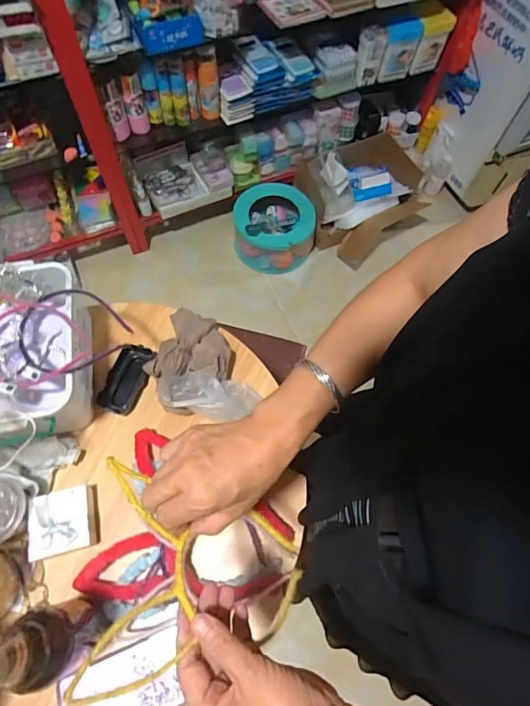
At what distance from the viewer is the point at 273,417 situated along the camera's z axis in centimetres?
36.9

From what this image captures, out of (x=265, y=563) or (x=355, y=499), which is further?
(x=265, y=563)

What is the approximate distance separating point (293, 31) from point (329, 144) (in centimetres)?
41.0

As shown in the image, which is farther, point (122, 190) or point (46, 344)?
point (122, 190)

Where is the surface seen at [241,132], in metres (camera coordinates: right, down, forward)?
(-0.076, -0.722, 1.340)

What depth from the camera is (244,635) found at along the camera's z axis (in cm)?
36.9

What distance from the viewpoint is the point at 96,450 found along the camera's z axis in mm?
632

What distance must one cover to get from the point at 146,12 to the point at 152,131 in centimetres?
28.5

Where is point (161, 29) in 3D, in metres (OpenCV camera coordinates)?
(-0.237, -0.745, 0.929)

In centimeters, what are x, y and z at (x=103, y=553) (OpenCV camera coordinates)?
(-20.6, 25.3, 56.6)

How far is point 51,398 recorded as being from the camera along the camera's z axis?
0.588m

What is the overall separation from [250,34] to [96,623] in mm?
1354

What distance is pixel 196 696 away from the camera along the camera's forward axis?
0.316 m

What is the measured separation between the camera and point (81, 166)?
1.377m

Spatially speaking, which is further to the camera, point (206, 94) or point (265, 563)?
point (206, 94)

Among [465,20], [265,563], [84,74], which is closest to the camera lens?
[265,563]

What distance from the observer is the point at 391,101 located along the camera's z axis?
153.0 cm

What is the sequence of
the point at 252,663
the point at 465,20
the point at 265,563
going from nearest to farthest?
the point at 252,663
the point at 265,563
the point at 465,20

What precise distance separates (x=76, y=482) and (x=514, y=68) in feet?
5.528

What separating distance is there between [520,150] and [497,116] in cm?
14.8

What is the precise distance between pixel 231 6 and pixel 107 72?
357 mm

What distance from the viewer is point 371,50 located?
1.221m

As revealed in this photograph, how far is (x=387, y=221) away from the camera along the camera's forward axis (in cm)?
152.1
